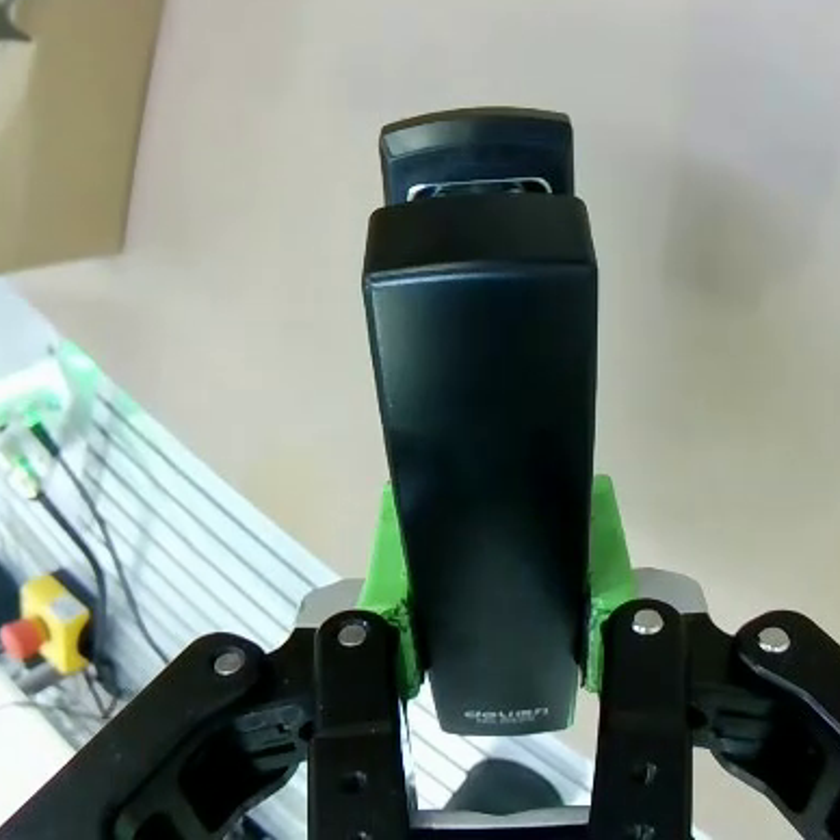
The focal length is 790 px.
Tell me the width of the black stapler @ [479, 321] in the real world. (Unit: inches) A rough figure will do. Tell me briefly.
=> Width-wise, the black stapler @ [479, 321] comes in at 1 inch.
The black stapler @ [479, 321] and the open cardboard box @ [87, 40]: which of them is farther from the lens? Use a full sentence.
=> Of the two, the black stapler @ [479, 321] and the open cardboard box @ [87, 40], the farther is the open cardboard box.
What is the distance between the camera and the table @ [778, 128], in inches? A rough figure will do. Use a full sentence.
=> The camera sees the table @ [778, 128] at a depth of 9 inches.
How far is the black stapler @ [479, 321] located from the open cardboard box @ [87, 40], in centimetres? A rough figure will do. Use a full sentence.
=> The distance separating the black stapler @ [479, 321] and the open cardboard box @ [87, 40] is roughly 29 centimetres.
